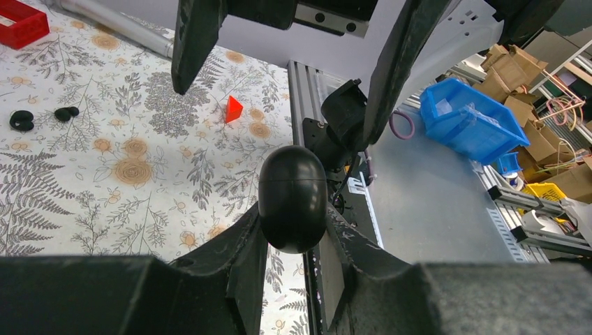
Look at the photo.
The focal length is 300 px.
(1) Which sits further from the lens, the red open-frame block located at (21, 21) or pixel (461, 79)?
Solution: That's pixel (461, 79).
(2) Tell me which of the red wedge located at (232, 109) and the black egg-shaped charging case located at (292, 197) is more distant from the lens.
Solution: That's the red wedge.
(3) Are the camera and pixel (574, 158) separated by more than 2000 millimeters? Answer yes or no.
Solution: Yes
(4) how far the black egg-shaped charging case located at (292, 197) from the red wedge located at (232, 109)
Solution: The distance is about 441 millimeters.
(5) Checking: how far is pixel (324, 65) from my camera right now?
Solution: 752 millimeters.
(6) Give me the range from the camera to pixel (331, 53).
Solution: Roughly 728 millimeters.
